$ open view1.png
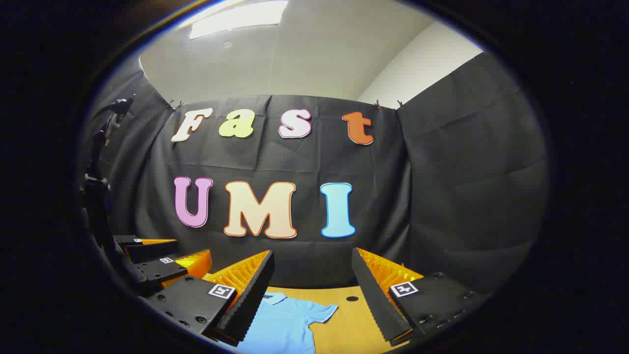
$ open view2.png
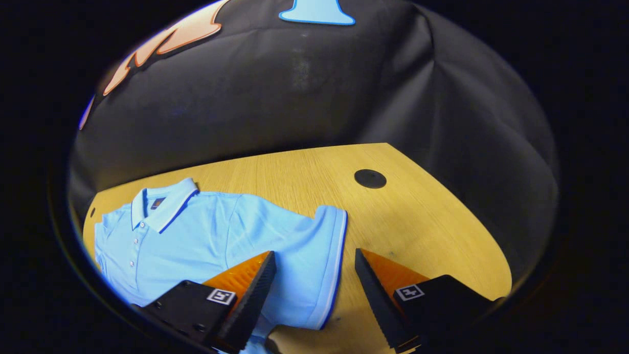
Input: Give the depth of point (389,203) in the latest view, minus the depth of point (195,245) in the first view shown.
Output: -14.1 inches
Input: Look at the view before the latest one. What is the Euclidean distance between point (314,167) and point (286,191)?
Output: Approx. 8.2 inches
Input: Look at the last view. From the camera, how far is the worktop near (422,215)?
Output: Approx. 7.0 inches
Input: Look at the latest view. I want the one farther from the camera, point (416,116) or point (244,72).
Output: Point (416,116)
